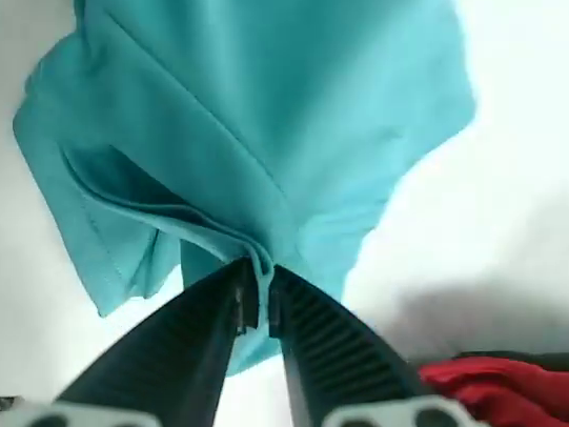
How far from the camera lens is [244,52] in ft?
0.600

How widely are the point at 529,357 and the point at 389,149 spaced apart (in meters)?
0.144

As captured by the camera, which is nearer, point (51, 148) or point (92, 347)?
point (51, 148)

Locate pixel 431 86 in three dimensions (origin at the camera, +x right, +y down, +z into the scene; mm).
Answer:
(61, -53, 198)

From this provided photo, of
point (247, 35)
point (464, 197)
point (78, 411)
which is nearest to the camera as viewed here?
point (78, 411)

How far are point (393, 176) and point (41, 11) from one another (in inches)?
6.24

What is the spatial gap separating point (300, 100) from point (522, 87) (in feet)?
0.328

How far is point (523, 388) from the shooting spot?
21.8 cm

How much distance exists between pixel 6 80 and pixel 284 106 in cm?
11.4

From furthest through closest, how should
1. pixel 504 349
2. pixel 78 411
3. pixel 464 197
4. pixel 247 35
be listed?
pixel 504 349
pixel 464 197
pixel 247 35
pixel 78 411

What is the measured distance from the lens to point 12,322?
0.760ft

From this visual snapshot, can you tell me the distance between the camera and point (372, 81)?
0.610ft

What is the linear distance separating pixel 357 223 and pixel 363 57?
2.95 inches

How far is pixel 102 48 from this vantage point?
7.14 inches

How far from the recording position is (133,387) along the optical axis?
8.6 cm

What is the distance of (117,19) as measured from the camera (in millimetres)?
176

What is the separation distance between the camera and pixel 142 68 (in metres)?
0.181

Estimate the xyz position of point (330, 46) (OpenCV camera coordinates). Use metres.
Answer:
(0.018, -0.063, 0.180)

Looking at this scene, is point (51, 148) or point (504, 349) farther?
point (504, 349)

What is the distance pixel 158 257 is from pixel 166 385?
12.9cm

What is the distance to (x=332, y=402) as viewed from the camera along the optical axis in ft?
0.278

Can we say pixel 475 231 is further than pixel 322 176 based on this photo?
Yes

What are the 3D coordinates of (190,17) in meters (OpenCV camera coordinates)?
(-0.034, -0.072, 0.174)
